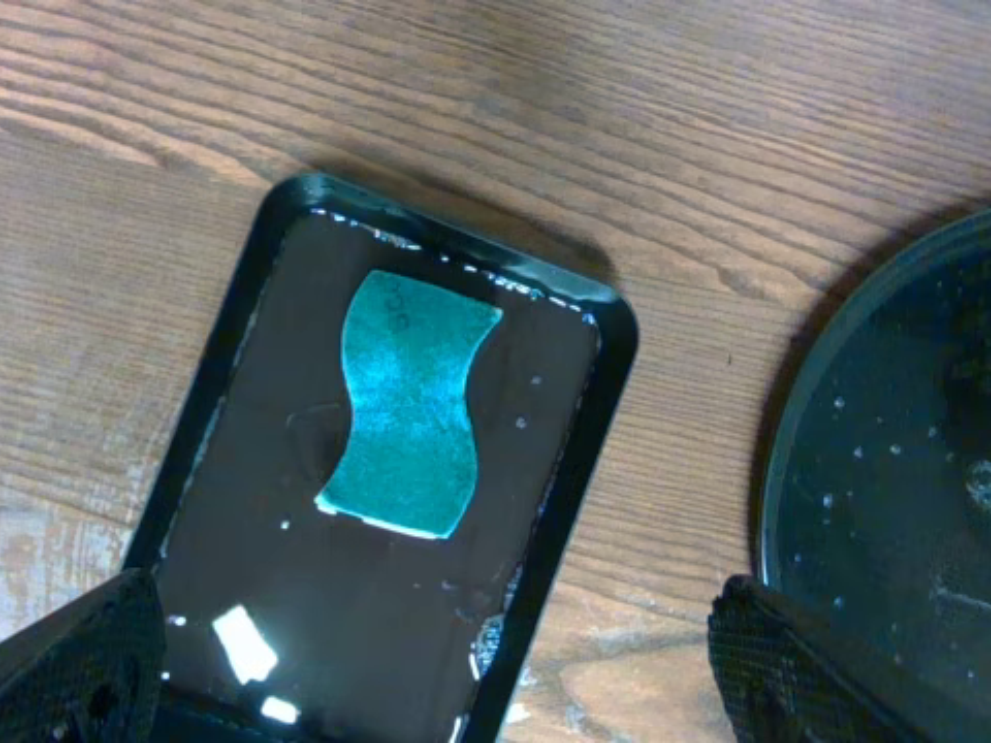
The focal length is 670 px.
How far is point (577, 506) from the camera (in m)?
0.33
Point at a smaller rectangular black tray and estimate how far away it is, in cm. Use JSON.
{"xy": [217, 415], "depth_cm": 32.9}
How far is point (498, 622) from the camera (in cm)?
34.0
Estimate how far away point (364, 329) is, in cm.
31.4
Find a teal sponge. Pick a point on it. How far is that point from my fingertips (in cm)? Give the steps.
Where the fingertips would meet: pixel (431, 610), depth ≈ 9.5 cm
Teal sponge: pixel (411, 403), depth ≈ 31.4 cm
Forward = object depth - fingertip depth = 31.4 - 9.5 = 21.9 cm
Right of the fingertips ≈ -1.2 cm
Down from the fingertips ≈ -1.9 cm
Distance = √(forward² + right² + down²) = √(21.9² + (-1.2)² + (-1.9)²) = 22.0 cm
